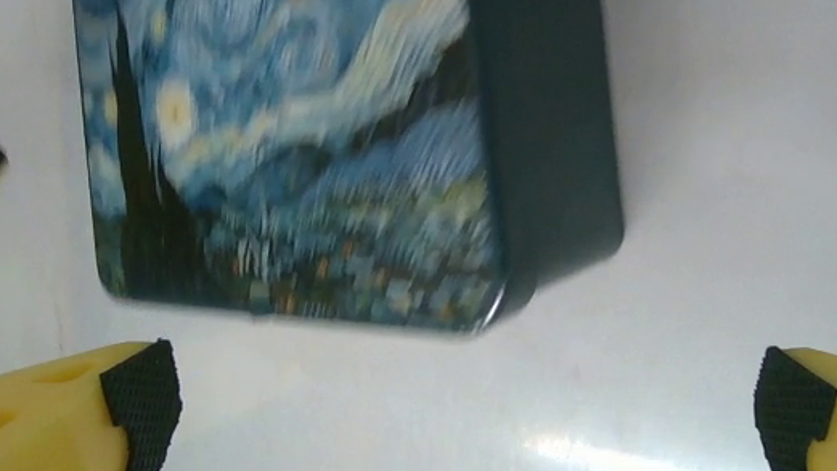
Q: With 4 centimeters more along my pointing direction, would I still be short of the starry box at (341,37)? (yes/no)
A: Yes
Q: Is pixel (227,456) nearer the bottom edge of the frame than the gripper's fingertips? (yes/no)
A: Yes
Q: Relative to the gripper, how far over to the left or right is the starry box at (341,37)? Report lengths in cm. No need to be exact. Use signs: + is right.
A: -3
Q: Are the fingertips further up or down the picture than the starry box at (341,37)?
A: Down
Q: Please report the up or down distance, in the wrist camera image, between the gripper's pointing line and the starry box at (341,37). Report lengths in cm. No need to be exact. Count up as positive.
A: +3
